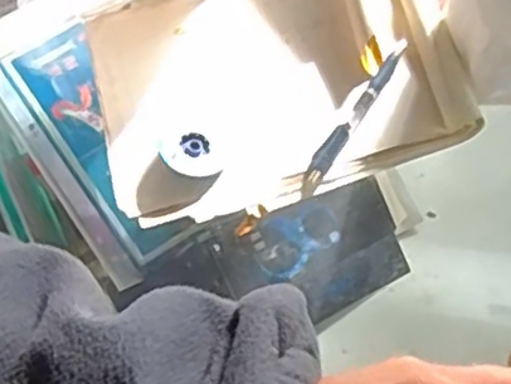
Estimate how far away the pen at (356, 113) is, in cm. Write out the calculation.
Edge pixels: (404, 41), (301, 194)
Physical span across the view ≈ 14.0 cm
Span in pixels = sqrt((404 - 301)^2 + (194 - 41)^2) = 184 px
Focal length ≈ 770 px
Depth = focal length * physical span / span in pixels = 770 * 14.0 / 184 = 58.6 cm
